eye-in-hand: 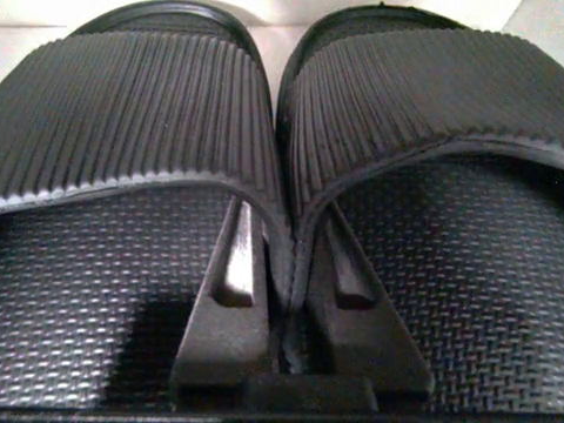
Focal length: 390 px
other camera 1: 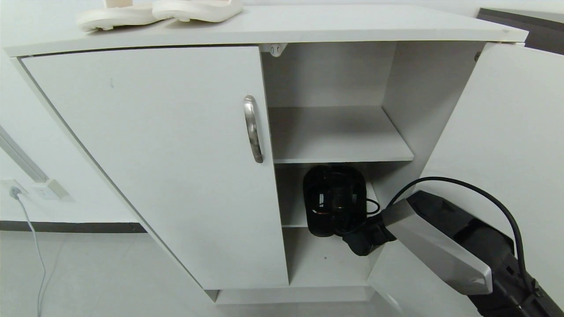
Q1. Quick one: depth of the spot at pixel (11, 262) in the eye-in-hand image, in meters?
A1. Approximately 0.122 m

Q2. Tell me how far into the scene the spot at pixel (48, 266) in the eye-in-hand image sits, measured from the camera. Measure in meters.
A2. Approximately 0.126 m

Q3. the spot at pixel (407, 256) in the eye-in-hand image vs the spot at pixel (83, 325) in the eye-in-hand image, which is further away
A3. The spot at pixel (407, 256) in the eye-in-hand image

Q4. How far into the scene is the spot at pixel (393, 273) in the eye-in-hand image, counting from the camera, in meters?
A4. Approximately 0.142 m

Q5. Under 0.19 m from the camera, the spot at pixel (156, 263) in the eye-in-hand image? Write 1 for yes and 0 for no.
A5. 1

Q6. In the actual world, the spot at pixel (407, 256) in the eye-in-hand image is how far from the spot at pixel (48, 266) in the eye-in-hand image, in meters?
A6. Approximately 0.128 m

